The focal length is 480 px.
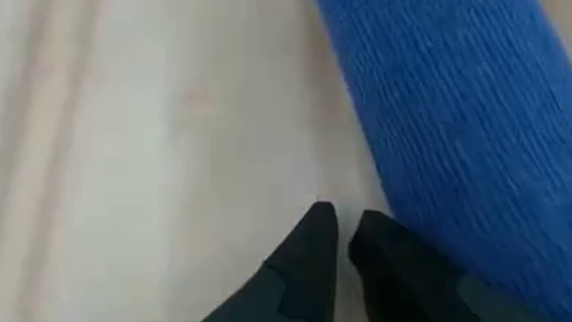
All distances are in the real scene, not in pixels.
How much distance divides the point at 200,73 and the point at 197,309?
5.8 cm

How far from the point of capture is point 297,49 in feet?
0.406

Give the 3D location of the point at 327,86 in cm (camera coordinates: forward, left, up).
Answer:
(12.0, -1.1, 1.9)

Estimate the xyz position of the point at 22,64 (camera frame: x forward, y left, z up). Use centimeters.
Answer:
(12.9, 7.0, 2.6)

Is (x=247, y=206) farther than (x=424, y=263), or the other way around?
(x=247, y=206)

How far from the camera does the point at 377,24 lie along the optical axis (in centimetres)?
10.0

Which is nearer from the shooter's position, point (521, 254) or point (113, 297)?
point (521, 254)

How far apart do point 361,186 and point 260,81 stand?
0.037 meters

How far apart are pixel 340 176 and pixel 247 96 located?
0.031m

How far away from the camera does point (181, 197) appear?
4.52 inches

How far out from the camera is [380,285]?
87mm

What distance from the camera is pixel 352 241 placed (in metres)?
0.104

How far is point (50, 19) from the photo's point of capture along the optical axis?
0.133 metres

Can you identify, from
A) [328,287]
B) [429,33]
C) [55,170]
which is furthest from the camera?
[55,170]

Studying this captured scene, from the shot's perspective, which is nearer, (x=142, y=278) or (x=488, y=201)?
(x=488, y=201)

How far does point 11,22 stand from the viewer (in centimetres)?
13.3

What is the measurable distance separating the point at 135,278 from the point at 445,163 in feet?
0.237

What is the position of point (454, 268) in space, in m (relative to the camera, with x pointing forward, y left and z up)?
(0.075, -0.027, -0.017)

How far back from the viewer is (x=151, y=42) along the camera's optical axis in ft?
0.420

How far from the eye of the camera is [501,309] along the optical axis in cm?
6.3

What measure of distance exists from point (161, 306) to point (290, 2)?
83 mm

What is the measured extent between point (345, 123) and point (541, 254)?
53mm

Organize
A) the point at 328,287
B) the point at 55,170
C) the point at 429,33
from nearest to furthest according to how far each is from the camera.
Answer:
the point at 328,287 < the point at 429,33 < the point at 55,170
